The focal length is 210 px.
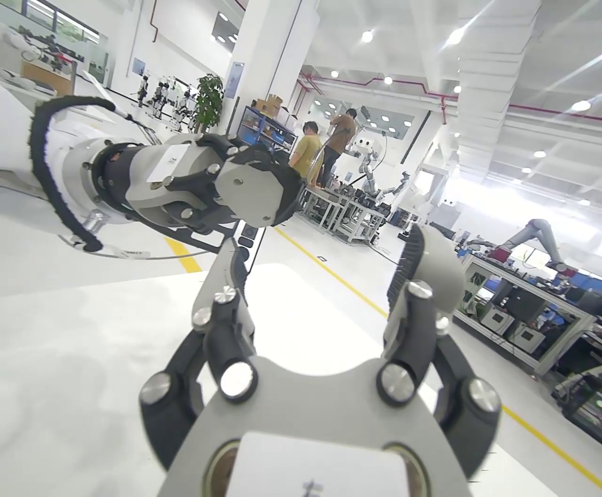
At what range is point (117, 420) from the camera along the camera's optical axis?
0.22 m

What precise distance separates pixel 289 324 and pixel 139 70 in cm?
836.7

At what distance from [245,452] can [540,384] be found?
141.54 inches

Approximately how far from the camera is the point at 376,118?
6859 mm

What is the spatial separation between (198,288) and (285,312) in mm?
196

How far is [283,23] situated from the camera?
4050 mm

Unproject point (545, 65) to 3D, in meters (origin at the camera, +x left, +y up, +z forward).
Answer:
(-3.882, 2.869, 3.577)

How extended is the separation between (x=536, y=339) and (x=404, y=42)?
5.64 m

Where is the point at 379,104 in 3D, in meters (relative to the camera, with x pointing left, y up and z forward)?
(-1.936, 4.071, 6.670)

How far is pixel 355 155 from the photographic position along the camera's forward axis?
4292 millimetres

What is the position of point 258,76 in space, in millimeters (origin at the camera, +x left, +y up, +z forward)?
(1201, 3121, 4184)

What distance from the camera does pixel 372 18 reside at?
4.31 meters

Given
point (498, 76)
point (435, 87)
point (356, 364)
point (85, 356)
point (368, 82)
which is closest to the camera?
point (85, 356)

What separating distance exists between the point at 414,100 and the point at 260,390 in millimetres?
7738

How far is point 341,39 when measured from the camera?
5.21 meters

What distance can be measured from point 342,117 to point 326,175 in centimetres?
103.1

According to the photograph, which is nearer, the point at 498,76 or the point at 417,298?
the point at 417,298

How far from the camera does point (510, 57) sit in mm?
3332

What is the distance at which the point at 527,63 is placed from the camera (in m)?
3.71

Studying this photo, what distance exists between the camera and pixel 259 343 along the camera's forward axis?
383 millimetres

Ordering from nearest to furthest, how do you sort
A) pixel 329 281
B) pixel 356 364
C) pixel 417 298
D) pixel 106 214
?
pixel 417 298 < pixel 106 214 < pixel 356 364 < pixel 329 281

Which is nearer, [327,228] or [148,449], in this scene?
[148,449]

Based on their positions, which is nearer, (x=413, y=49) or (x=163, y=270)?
(x=163, y=270)
